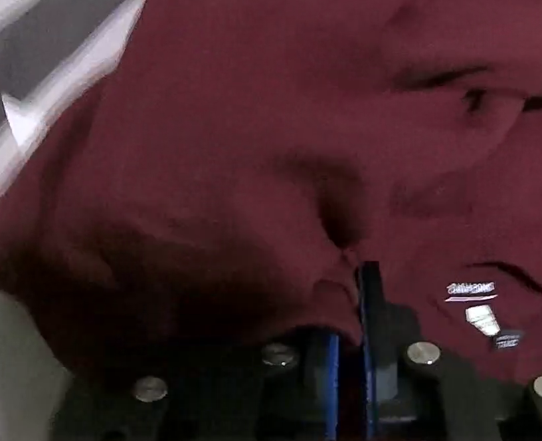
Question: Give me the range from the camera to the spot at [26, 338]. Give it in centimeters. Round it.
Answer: about 12 centimeters

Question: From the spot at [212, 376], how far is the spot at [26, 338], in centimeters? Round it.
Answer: about 8 centimeters

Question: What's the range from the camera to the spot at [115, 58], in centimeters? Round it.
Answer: about 17 centimeters

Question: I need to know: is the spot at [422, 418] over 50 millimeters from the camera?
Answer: yes

